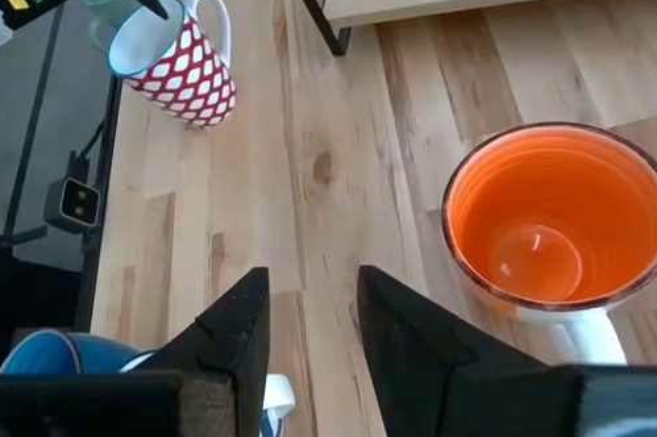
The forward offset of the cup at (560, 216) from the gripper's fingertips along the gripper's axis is 130 mm.
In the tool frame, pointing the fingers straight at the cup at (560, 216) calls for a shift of 151 mm to the right and 32 mm down.
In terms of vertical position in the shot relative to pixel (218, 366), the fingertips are further up.
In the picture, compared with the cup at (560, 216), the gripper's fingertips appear lower.
